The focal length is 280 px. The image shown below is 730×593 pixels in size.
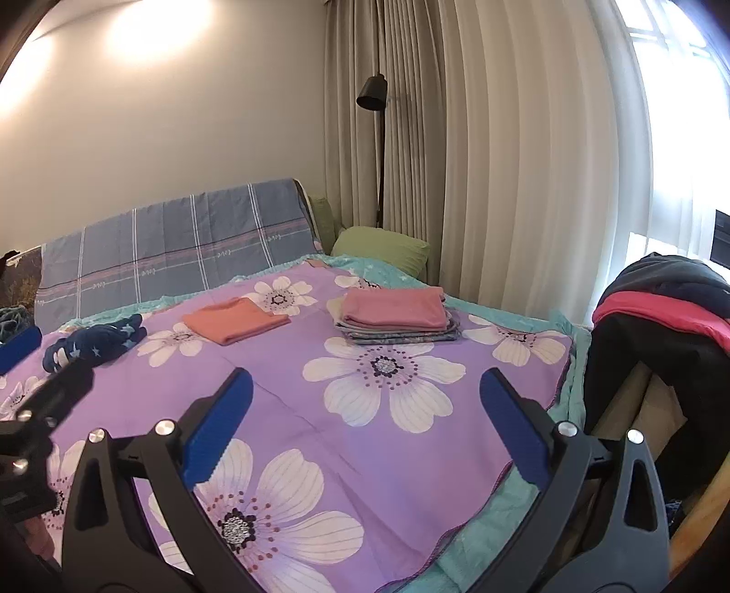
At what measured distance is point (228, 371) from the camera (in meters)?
0.432

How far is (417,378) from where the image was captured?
1.339ft

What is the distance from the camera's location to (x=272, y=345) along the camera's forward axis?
0.515 meters

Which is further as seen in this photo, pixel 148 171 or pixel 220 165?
pixel 220 165

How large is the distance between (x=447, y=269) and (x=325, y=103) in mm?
1338

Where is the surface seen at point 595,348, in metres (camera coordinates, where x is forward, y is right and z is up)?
(0.289, 0.323, -0.085)

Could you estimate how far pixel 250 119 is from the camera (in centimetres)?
131.8

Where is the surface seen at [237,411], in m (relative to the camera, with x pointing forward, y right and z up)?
(0.093, -0.050, -0.048)

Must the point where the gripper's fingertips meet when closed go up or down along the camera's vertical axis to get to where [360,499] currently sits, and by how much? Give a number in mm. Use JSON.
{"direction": "down", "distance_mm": 186}

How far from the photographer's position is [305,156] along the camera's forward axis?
1.598 metres

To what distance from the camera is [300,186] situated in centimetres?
143.6

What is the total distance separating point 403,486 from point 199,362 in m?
0.417

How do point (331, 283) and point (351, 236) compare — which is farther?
point (351, 236)

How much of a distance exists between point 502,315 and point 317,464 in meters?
0.565

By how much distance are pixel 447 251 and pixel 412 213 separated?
0.231 m

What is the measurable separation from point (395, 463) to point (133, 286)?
117.0 cm

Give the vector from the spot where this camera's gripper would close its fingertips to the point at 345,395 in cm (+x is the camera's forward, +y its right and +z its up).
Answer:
(24.3, -2.9, -11.4)

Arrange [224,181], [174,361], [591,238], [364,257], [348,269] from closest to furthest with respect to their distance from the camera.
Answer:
[174,361] < [591,238] < [348,269] < [364,257] < [224,181]

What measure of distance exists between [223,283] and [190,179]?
2.147 ft

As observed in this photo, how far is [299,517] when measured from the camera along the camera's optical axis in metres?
0.213

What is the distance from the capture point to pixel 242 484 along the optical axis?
0.243 meters

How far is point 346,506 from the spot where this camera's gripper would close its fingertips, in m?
0.215

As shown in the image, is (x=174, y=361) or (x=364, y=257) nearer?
(x=174, y=361)

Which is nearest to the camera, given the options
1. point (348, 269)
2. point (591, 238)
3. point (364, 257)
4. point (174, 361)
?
point (174, 361)

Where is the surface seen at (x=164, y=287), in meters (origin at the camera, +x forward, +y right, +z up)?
(0.946, -0.835, 0.004)

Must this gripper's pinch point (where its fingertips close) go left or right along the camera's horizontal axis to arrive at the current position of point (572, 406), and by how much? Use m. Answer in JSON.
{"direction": "right", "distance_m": 0.282}

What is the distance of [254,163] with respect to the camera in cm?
141.0
